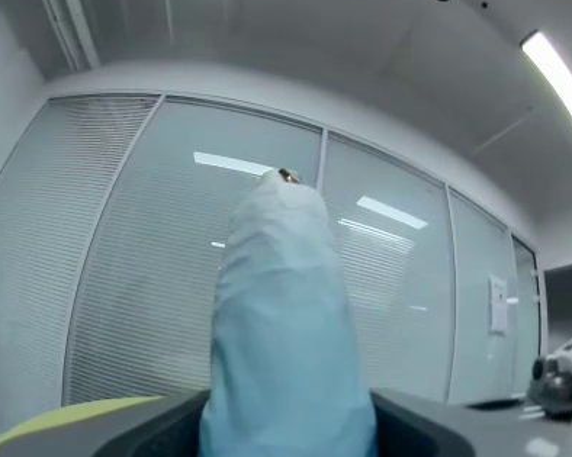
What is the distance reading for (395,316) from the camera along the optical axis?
1066 millimetres

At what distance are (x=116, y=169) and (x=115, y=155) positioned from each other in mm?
106

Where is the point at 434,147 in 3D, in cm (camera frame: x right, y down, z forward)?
(134.5, -80.3, 183.2)

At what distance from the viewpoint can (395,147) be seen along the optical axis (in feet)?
5.368

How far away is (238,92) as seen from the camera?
1459 millimetres

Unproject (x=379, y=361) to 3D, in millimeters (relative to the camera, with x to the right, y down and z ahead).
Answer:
(499, 667, 941)

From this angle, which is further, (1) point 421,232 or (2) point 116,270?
(1) point 421,232

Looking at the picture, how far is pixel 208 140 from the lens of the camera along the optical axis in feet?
4.040

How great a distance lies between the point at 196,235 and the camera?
38.84 inches

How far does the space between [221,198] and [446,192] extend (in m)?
1.706

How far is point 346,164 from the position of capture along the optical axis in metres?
1.403

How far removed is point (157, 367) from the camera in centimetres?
70.6

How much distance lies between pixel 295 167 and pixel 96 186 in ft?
3.594

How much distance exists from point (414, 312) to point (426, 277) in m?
0.252

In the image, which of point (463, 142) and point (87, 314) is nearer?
point (87, 314)

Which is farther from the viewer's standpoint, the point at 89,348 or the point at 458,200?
the point at 458,200

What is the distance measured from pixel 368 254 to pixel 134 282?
1.184 meters

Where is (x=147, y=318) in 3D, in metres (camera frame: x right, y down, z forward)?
(-0.601, 0.362, 0.783)

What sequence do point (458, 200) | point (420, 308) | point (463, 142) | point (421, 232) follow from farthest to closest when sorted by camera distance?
1. point (463, 142)
2. point (458, 200)
3. point (421, 232)
4. point (420, 308)

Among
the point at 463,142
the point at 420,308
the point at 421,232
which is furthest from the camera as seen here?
the point at 463,142

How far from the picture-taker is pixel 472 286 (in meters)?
1.328

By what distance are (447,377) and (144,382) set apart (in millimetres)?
1715

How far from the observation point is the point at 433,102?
215.3 cm
